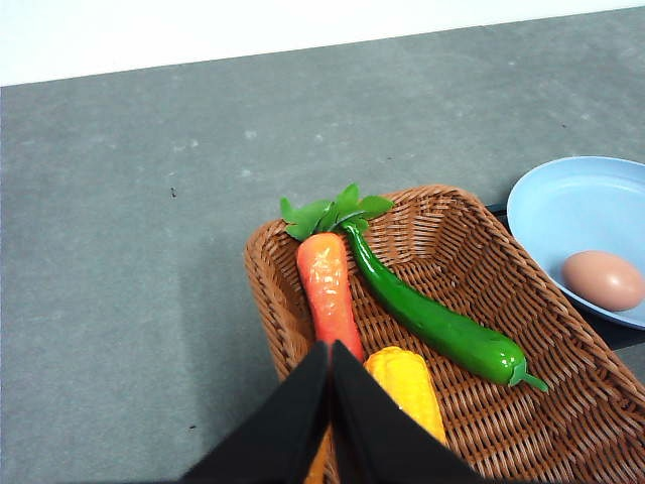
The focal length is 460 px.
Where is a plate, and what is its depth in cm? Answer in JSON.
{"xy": [578, 204], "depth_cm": 46.6}
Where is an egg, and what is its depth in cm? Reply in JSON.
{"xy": [599, 276], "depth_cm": 35.8}
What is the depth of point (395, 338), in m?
0.35
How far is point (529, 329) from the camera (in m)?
0.33
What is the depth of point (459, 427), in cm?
30.6
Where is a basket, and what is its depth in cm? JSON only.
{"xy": [578, 431], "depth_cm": 29.0}
